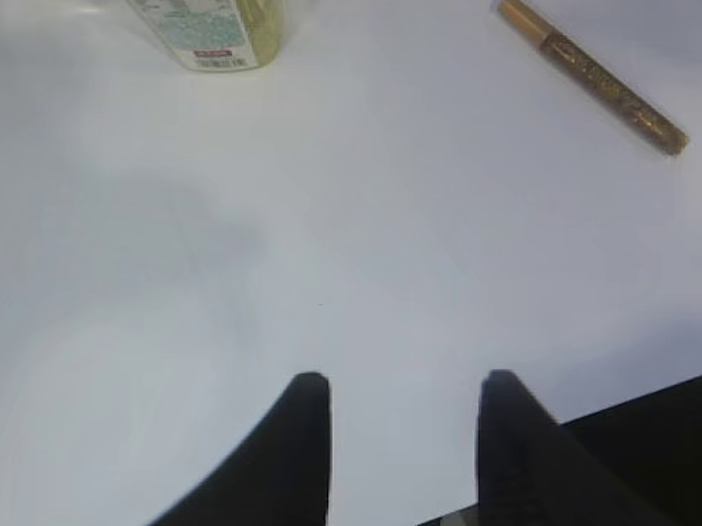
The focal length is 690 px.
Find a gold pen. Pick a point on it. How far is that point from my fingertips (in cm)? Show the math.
Where the fingertips would meet: at (404, 420), depth: about 12.0 cm
Gold pen: at (549, 41), depth: about 38.5 cm
Forward = object depth - fingertip depth = 38.5 - 12.0 = 26.5 cm
Right of the fingertips: about 8.5 cm
Down from the fingertips: about -14.0 cm
Straight-line distance = sqrt(forward^2 + right^2 + down^2) = sqrt(26.5^2 + 8.5^2 + (-14.0)^2) = 31.2 cm
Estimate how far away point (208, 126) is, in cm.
39.2
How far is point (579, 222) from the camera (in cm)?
39.5
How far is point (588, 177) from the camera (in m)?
0.40
